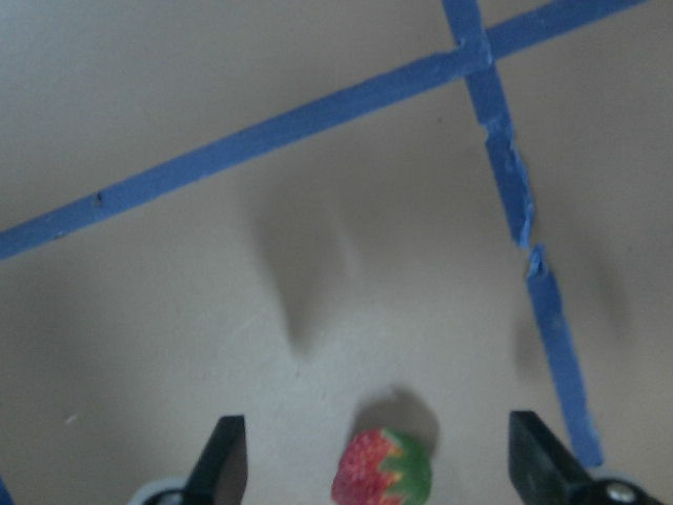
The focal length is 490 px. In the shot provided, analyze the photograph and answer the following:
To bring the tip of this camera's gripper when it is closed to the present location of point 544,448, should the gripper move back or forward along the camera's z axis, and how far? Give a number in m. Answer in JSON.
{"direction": "back", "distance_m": 0.036}

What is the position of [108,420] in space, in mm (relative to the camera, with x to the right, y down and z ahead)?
(-91, 66, 194)

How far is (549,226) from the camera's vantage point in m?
0.16

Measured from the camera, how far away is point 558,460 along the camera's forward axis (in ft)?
0.39

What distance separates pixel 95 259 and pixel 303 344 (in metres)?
0.08

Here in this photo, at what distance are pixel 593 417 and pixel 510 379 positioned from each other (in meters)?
0.03

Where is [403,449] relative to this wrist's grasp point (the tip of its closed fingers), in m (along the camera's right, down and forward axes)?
(0.010, 0.009, 0.006)

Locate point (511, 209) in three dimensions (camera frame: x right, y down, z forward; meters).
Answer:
(0.057, -0.014, 0.159)

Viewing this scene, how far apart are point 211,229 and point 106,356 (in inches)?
2.65

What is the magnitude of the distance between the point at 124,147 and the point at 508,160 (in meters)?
0.13

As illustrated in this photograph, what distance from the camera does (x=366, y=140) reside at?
6.32 inches

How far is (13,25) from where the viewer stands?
0.17 meters

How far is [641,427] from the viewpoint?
0.17 meters

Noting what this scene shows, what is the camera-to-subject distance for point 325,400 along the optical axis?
181mm

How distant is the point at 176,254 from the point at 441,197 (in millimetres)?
95

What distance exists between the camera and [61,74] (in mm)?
169

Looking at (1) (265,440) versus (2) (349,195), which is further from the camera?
(1) (265,440)

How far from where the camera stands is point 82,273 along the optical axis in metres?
0.18

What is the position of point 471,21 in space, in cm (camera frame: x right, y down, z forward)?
(4.1, -7.1, 15.0)

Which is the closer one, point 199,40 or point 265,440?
point 199,40

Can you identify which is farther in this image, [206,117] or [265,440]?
[265,440]

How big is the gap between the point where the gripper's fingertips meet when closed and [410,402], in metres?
0.02

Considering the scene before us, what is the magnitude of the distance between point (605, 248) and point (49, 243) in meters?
0.20

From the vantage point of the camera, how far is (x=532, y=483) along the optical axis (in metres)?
0.13

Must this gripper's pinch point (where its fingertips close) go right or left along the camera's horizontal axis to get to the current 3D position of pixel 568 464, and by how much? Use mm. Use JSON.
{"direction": "right", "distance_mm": 43}
